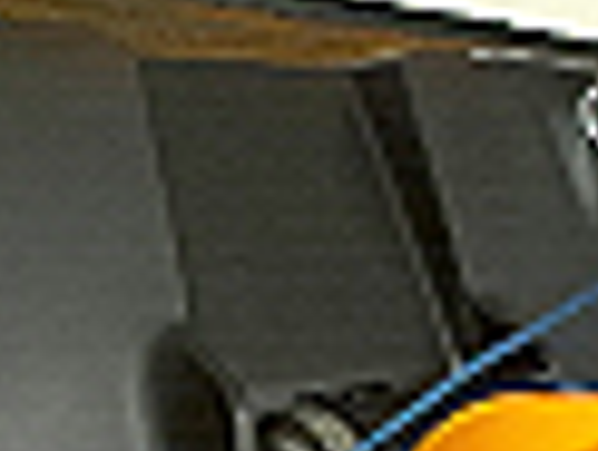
- point (426, 269) depth: 0.589 metres
- range to point (4, 132): 0.468 metres
- point (53, 171) to point (44, 436) depth separation: 0.062 metres
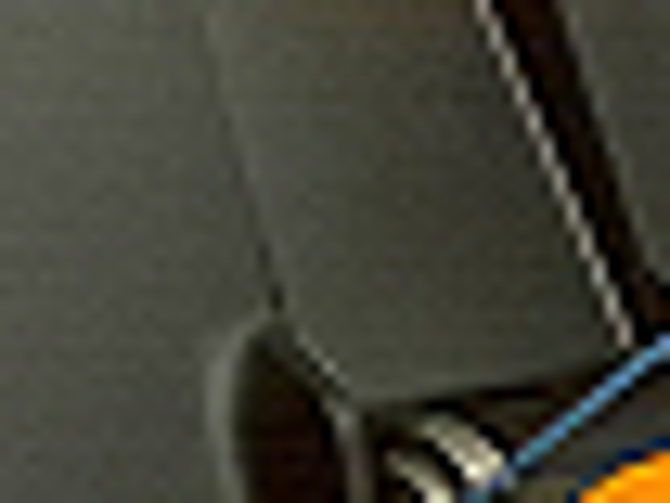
- point (573, 238) depth: 0.580 metres
- range to point (225, 58): 0.552 metres
- point (508, 6) to point (251, 354) depth separation: 0.174 metres
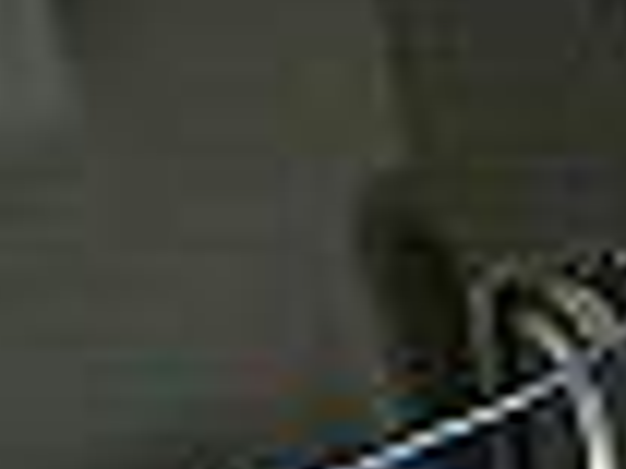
- point (198, 42) depth: 0.464 metres
- range to point (30, 258): 0.429 metres
